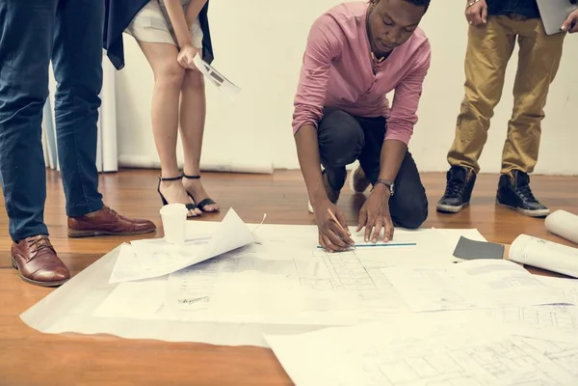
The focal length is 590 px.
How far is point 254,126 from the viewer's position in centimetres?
255

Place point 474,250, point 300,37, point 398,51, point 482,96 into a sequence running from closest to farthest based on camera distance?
point 474,250 < point 398,51 < point 482,96 < point 300,37

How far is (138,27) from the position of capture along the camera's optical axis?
1625 mm

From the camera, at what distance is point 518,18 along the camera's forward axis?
1791 mm

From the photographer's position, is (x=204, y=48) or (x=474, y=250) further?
(x=204, y=48)

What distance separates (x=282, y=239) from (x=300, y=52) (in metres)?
1.25

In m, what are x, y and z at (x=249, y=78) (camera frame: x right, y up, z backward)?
(-0.17, 0.48, -2.51)

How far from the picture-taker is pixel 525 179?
1957 millimetres

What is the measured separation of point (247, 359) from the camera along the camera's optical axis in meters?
0.91

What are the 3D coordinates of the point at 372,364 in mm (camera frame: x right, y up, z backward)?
(117, -240, -833)

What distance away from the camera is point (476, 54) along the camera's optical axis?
187 cm

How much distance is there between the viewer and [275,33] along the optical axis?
2.47m

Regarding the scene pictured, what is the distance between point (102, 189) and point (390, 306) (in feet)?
4.50

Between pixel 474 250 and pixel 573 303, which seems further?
pixel 474 250

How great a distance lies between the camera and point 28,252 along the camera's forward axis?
3.95ft

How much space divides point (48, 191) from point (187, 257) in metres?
1.01

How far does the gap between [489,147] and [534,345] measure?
178cm

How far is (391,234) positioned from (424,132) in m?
1.21

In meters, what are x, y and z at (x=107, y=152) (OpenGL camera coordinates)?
(-0.74, 0.16, -2.42)

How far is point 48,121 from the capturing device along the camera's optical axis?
2430 mm

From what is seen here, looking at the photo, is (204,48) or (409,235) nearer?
(409,235)

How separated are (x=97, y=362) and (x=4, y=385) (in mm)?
128

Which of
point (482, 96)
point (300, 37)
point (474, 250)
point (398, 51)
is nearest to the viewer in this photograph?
point (474, 250)
